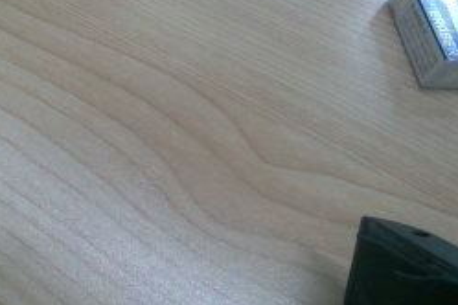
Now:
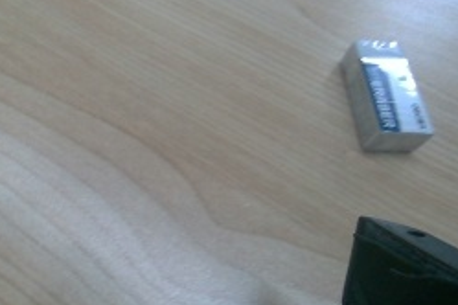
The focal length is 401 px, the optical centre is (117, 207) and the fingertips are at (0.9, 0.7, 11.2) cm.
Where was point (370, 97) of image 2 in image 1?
[429, 27]
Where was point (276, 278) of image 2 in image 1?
[335, 217]
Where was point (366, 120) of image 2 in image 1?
[425, 53]
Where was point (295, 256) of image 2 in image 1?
[354, 194]
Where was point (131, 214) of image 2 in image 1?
[167, 149]
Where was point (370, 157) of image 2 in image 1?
[428, 93]
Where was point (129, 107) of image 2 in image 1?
[159, 44]
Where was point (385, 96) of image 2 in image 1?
[445, 25]
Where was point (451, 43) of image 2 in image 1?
out of view
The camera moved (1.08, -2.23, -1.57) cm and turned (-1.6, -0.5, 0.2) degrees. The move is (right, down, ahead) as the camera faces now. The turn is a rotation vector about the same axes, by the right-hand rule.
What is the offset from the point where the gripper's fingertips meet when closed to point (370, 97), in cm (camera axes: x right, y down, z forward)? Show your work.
Same point in image 1: (429, 27)
Lens distortion: small
With the camera's turn undone = (429, 27) rotated by (1.6, 0.5, -0.2) degrees = (438, 11)
Shift in y = 11 - 97 = -86 px
Pixels from centre = 11 - 207 = -196 px
Depth = (focal length * move down - pixels from centre * move ahead) / shift = (401 * (-2.23) - (-196) * (-1.57)) / (-86) = (-894.23 - 307.72) / (-86) = -1201.95 / (-86) = 14.0 cm
Right of the camera = (x - centre x) * depth / focal length = (370 - 117) * 14.0 / 401 = 8.8 cm
Down from the camera = (y - centre y) * depth / focal length = (97 - 207) * 14.0 / 401 = -3.8 cm
Offset = (right, down, depth) - fingertips = (8.8, -3.8, 14.0) - (0.9, 0.7, 11.2) = (7.9, -4.5, 2.8) cm
If I closed now, would that point be between the fingertips? no
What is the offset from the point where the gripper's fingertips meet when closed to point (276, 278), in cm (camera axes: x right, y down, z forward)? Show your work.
Same point in image 1: (335, 217)
Lens distortion: small
With the camera's turn undone = (335, 217) rotated by (1.6, 0.5, -0.2) degrees = (340, 205)
Shift in y = 205 - 278 = -73 px
Pixels from centre = 205 - 207 = -2 px
Depth = (focal length * move down - pixels from centre * move ahead) / shift = (401 * (-2.23) - (-2) * (-1.57)) / (-73) = (-894.23 - 3.14) / (-73) = -897.37 / (-73) = 12.3 cm
Right of the camera = (x - centre x) * depth / focal length = (276 - 117) * 12.3 / 401 = 4.9 cm
Down from the camera = (y - centre y) * depth / focal length = (278 - 207) * 12.3 / 401 = 2.2 cm
Offset = (right, down, depth) - fingertips = (4.9, 2.2, 12.3) - (0.9, 0.7, 11.2) = (4.0, 1.5, 1.1) cm
If I closed now, would that point be between the fingertips? maybe
